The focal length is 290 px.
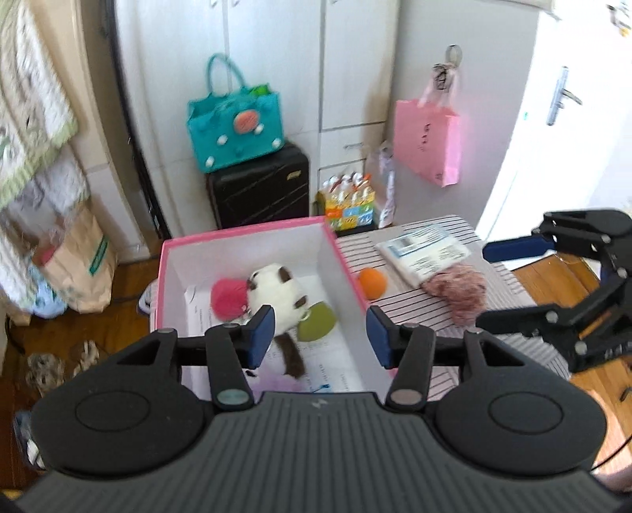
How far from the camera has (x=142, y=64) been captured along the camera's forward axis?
689mm

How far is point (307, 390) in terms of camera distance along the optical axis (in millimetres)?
309

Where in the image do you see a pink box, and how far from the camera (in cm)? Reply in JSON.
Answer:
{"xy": [347, 340], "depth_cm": 34.7}

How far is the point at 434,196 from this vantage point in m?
1.131

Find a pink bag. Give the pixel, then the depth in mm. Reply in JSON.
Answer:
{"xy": [428, 140], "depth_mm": 970}

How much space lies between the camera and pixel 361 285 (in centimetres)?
40.0

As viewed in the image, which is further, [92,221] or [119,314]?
[119,314]

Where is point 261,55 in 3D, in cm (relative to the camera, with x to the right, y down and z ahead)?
(-19.7, -65.0, 85.9)

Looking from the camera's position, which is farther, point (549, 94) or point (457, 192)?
point (457, 192)

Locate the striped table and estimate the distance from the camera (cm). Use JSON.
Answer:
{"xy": [414, 303], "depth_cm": 41.0}

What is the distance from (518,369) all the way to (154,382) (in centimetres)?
9.5

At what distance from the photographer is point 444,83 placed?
83.9 centimetres

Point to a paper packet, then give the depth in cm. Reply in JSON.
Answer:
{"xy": [422, 248], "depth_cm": 46.1}

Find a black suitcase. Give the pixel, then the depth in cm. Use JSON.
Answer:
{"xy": [259, 189], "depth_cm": 96.0}

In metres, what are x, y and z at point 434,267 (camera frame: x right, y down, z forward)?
(0.179, 0.038, 0.429)

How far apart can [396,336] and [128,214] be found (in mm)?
1338

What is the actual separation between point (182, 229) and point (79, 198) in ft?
1.604

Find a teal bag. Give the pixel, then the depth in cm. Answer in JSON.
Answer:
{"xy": [235, 126], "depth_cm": 80.7}

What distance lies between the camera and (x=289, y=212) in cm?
109.3

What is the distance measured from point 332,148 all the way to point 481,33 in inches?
31.73

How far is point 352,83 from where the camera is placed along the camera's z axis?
1085mm

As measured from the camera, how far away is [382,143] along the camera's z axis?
53.71 inches

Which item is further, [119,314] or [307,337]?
[119,314]
